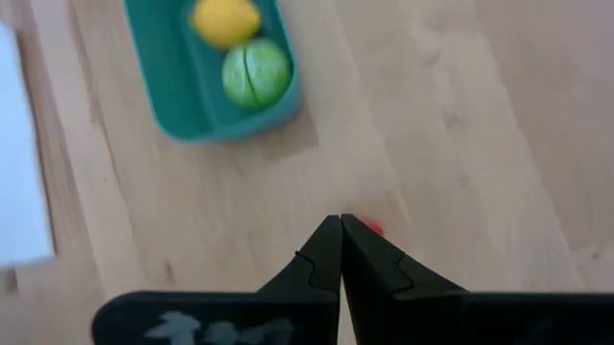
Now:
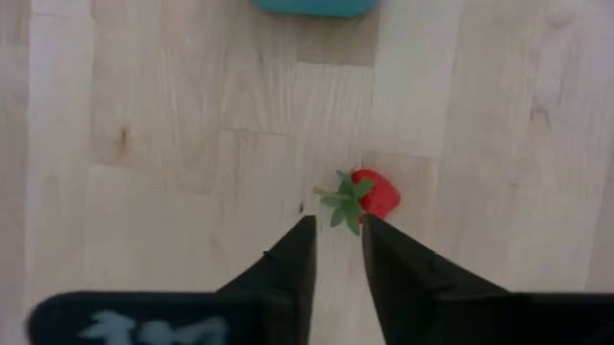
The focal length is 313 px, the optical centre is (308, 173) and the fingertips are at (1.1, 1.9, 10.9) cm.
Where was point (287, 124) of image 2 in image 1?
[277, 209]
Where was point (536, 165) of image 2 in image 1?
[472, 159]
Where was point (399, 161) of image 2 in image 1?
[369, 200]
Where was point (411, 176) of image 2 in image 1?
[383, 208]
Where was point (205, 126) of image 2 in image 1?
[223, 238]
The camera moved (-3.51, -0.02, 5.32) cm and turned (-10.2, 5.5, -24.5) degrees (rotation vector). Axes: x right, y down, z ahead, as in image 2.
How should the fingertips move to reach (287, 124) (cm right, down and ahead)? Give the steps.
Same point in image 1: (277, 209)
Lens distortion: small
Corrected for the turn = (277, 209) rotated by (10.2, -5.5, 24.5) degrees = (247, 132)
Shift in x = 247 - 287 = -40 px
Pixels from centre = 247 - 308 = -61 px
Depth = (focal length * move right - pixels from centre * move ahead) / shift = (313 * (-3.51) - (-61) * 5.32) / (-40) = (-1098.63 - (-324.52)) / (-40) = -774.11 / (-40) = 19.4 cm
Right of the camera = (x - centre x) * depth / focal length = (287 - 308) * 19.4 / 313 = -1.3 cm
Down from the camera = (y - centre y) * depth / focal length = (124 - 173) * 19.4 / 313 = -3.0 cm
Offset = (right, down, depth) - fingertips = (-1.3, -3.0, 19.4) - (1.1, 1.9, 10.9) = (-2.4, -4.9, 8.5) cm
Between the fingers? no
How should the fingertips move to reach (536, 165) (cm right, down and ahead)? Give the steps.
Same point in image 1: (472, 159)
Lens distortion: small
Corrected for the turn = (472, 159) rotated by (10.2, -5.5, 24.5) degrees = (440, 167)
Shift in x = 440 - 536 = -96 px
Pixels from centre = 440 - 308 = 132 px
Depth = (focal length * move right - pixels from centre * move ahead) / shift = (313 * (-3.51) - 132 * 5.32) / (-96) = (-1098.63 - 702.24) / (-96) = -1800.87 / (-96) = 18.8 cm
Right of the camera: about 13.9 cm
Down from the camera: about -0.5 cm
Offset = (right, down, depth) - fingertips = (13.9, -0.5, 18.8) - (1.1, 1.9, 10.9) = (12.8, -2.4, 7.9) cm
Between the fingers? no
